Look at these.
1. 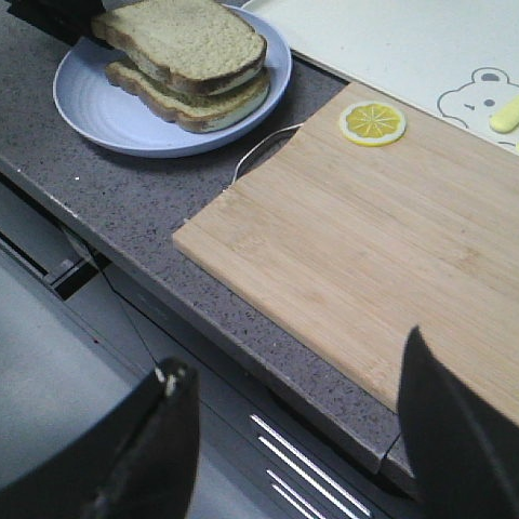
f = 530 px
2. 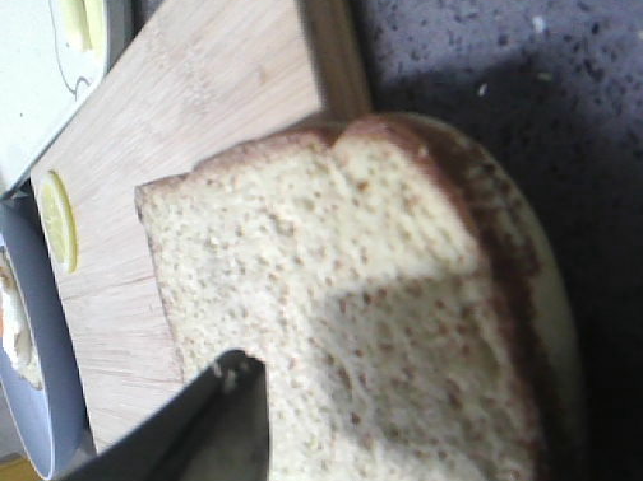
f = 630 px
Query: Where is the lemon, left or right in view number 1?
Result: right
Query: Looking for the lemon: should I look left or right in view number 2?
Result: left
